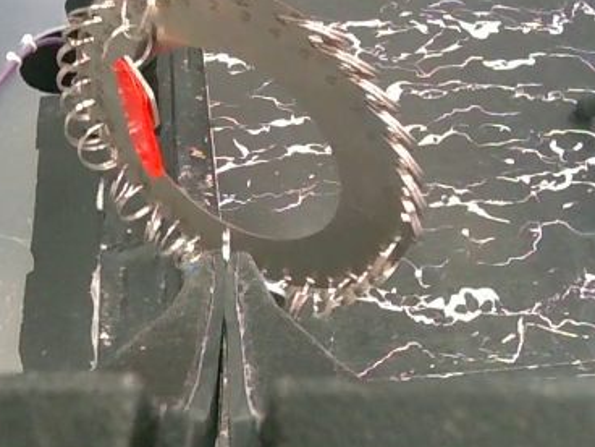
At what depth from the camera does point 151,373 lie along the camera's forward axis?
0.079 meters

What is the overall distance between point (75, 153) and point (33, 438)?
0.549 meters

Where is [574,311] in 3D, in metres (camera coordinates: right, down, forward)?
(0.206, 0.065, 0.499)

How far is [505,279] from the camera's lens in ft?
1.672

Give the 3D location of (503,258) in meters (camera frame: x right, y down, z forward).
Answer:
(0.161, 0.026, 0.520)

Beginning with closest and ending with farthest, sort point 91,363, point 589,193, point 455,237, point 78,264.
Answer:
point 91,363
point 78,264
point 455,237
point 589,193

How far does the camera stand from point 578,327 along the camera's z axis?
1.618 ft

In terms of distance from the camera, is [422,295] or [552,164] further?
[552,164]

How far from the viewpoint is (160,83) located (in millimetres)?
602

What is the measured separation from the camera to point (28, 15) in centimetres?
63.4

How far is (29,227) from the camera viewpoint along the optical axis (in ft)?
1.637

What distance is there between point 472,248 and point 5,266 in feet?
1.213

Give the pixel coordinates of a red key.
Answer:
(133, 112)

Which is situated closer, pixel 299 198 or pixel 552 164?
pixel 299 198

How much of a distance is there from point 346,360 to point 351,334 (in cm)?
2.1

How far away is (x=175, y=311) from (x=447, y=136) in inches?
20.11

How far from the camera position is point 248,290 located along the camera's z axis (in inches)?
4.61

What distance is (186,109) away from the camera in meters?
0.592
